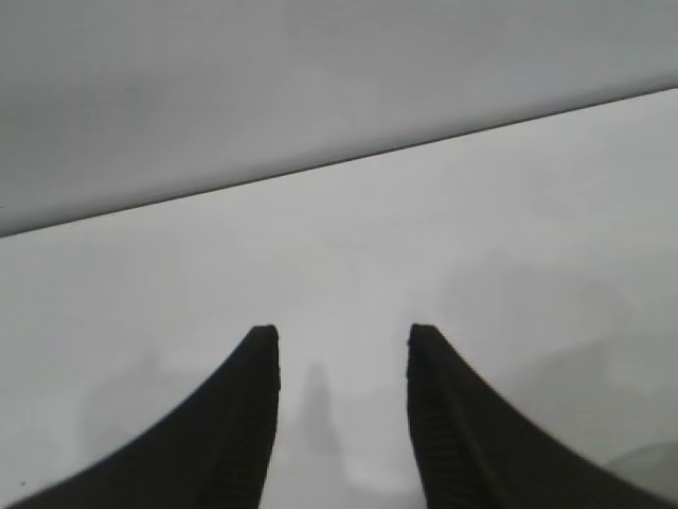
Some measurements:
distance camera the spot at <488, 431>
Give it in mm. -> 80 mm
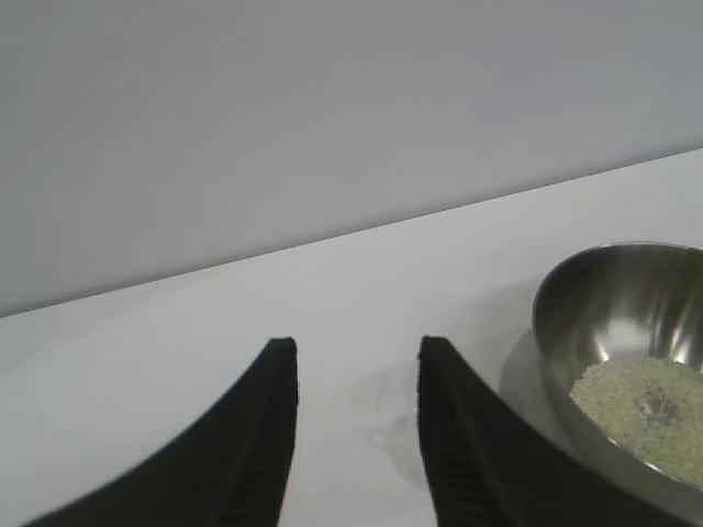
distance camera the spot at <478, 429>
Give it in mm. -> 84 mm
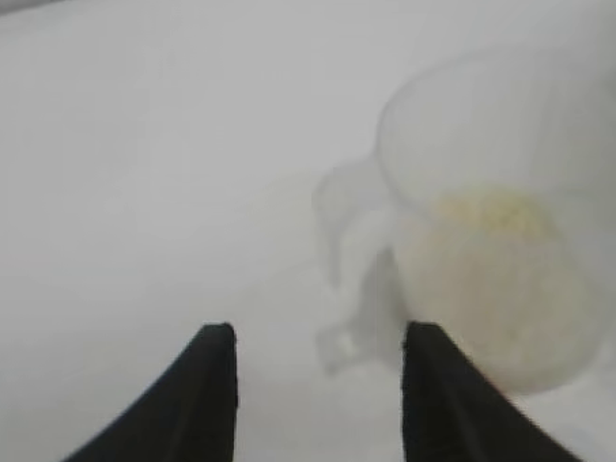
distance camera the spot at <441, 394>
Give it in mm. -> 96 mm
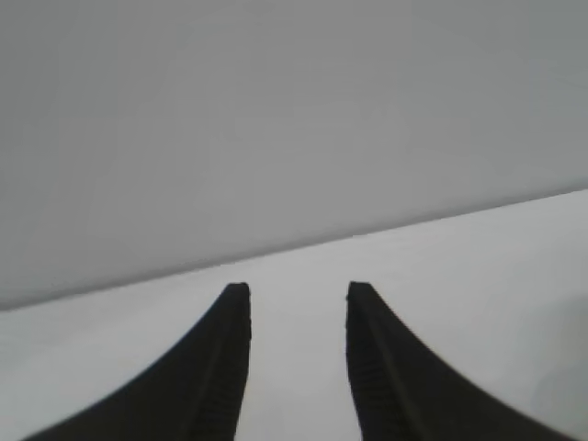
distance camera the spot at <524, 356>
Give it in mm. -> 372 mm
